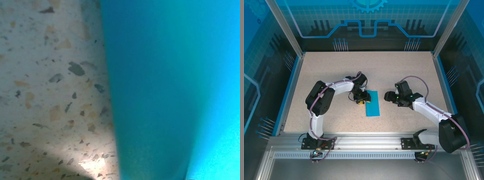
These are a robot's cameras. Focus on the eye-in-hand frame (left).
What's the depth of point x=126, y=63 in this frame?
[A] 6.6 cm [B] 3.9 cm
[A]
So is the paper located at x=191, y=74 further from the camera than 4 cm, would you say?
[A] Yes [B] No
[A]
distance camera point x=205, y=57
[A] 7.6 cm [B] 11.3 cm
[A]
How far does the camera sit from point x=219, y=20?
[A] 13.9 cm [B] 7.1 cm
[B]
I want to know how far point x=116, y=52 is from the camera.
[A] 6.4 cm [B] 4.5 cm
[A]
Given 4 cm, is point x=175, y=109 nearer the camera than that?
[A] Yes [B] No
[B]
